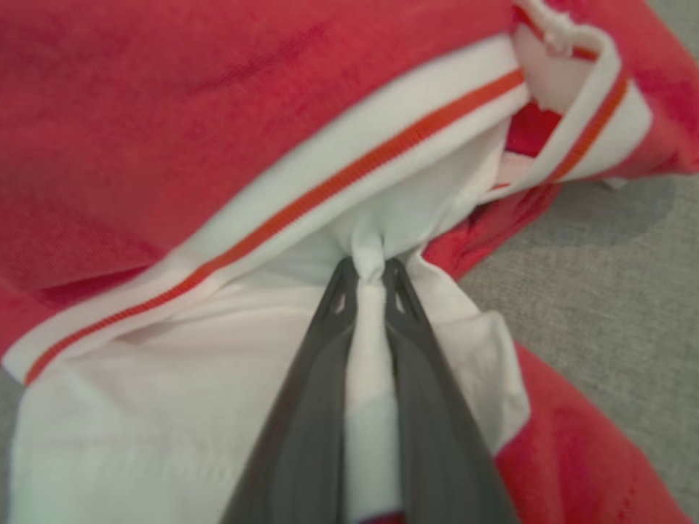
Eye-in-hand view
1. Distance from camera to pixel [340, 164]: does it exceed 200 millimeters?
no
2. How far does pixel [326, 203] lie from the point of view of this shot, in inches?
Its depth is about 3.2 inches.
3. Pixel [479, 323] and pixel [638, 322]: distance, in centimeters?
The distance is about 4.4 centimeters.
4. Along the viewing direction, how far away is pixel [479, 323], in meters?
I'd estimate 0.082 meters.
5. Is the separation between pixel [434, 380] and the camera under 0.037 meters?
no
